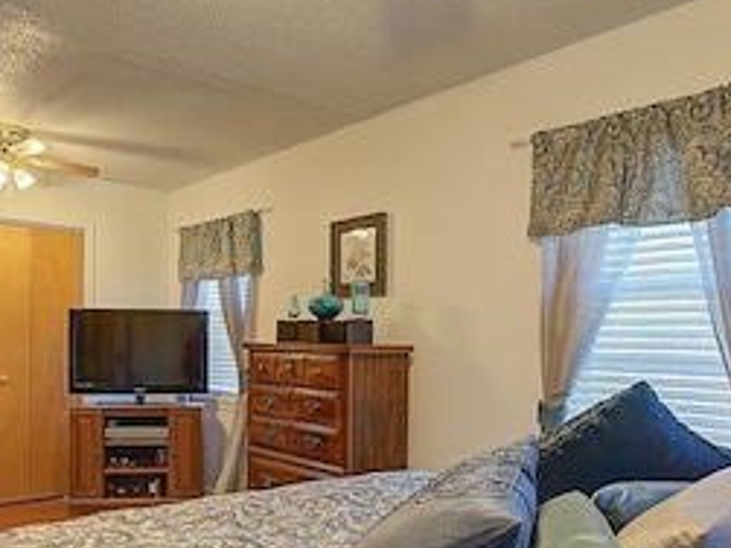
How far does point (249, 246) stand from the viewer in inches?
184

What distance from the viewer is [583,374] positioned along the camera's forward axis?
114 inches

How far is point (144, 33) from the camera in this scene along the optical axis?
2.86 metres

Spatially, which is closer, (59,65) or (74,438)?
(59,65)

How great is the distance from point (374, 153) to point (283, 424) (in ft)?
5.03

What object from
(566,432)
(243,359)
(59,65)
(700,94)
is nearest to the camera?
(566,432)

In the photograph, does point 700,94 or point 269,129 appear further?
point 269,129

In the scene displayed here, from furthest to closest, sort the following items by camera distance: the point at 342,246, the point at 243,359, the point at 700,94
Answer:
the point at 243,359
the point at 342,246
the point at 700,94

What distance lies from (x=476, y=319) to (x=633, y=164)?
962 millimetres

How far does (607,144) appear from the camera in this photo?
283 cm

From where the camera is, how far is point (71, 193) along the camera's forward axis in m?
5.11

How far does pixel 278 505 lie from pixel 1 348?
366 cm

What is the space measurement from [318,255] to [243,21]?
1674mm

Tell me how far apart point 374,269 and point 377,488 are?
5.74 feet

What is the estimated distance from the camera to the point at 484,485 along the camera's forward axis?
3.46ft

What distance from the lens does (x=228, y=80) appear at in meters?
3.36

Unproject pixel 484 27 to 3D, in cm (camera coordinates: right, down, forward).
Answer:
(44, -93, 286)

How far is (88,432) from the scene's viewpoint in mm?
4322

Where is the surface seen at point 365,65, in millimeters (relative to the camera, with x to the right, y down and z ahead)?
(-19, -896, 3223)

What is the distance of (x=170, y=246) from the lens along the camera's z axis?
221 inches

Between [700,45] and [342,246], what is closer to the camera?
[700,45]

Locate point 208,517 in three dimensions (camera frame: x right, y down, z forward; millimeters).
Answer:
(-434, 668, 1830)

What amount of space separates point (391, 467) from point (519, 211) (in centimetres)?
137
